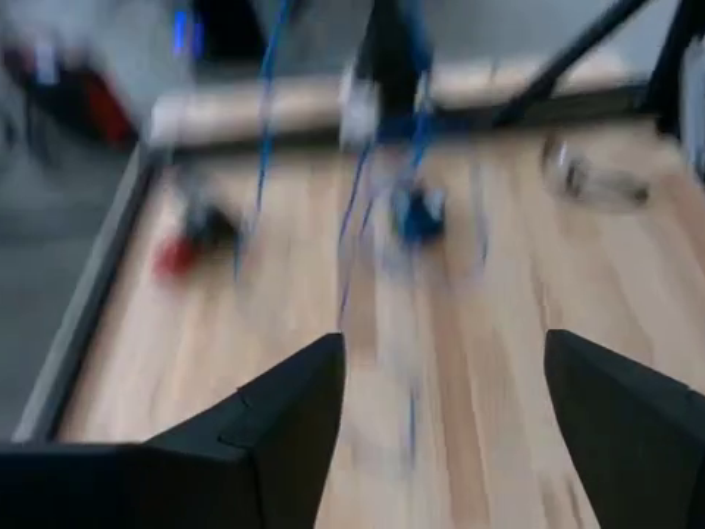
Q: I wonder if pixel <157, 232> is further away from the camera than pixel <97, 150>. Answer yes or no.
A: No.
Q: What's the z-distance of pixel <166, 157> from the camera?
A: 71.6cm.
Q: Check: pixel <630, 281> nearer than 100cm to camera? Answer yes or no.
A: Yes.
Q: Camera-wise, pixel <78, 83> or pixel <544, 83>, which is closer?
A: Pixel <544, 83>.
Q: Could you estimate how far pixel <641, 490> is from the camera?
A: 6.6cm.
